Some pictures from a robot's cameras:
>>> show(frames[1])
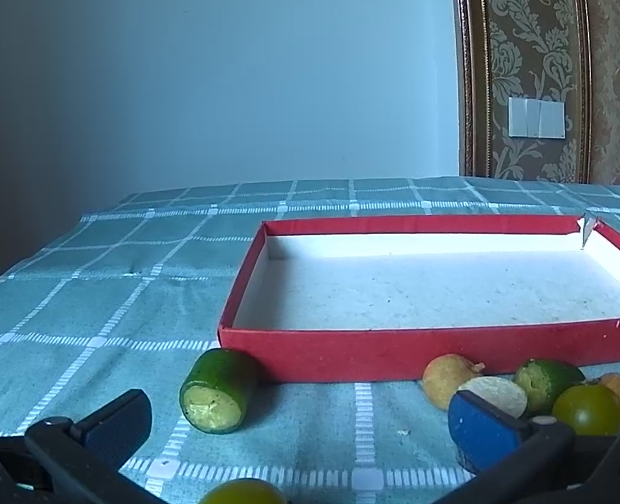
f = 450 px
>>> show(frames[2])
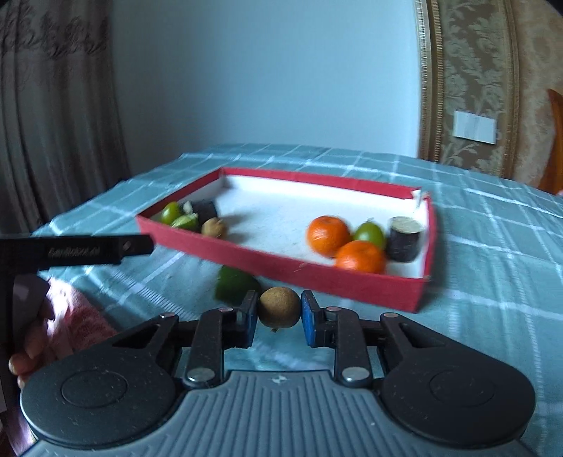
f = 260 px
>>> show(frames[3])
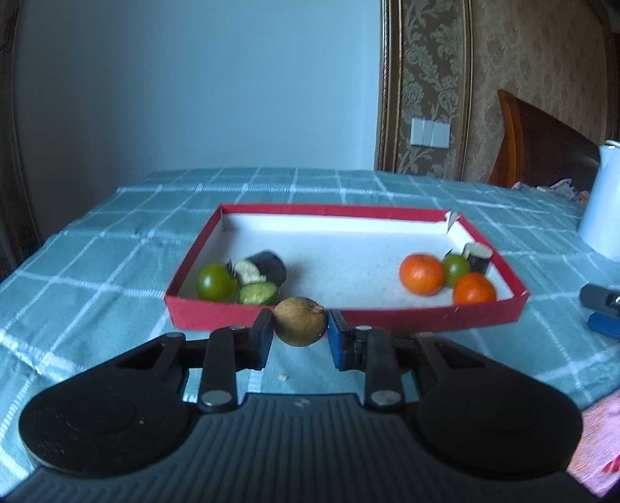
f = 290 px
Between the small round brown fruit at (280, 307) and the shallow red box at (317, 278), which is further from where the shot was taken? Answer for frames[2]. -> The shallow red box.
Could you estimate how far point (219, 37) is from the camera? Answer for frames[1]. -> Approximately 800 millimetres.
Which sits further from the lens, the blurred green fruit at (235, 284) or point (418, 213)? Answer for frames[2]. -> Point (418, 213).
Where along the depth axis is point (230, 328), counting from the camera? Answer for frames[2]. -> Approximately 91 millimetres.
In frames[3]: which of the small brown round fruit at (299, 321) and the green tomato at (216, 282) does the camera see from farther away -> The green tomato.
